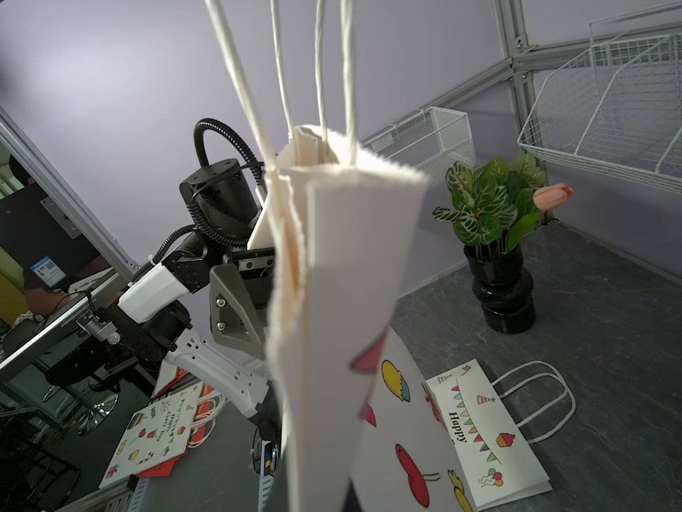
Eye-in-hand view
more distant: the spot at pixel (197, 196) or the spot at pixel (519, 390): the spot at pixel (519, 390)
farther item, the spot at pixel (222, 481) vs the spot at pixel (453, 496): the spot at pixel (222, 481)
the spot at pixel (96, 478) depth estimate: 1.930m
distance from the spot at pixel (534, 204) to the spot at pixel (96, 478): 2.826m
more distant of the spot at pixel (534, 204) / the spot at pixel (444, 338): the spot at pixel (444, 338)
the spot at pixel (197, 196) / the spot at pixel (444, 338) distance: 0.598m
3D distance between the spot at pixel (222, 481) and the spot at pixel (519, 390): 0.620m
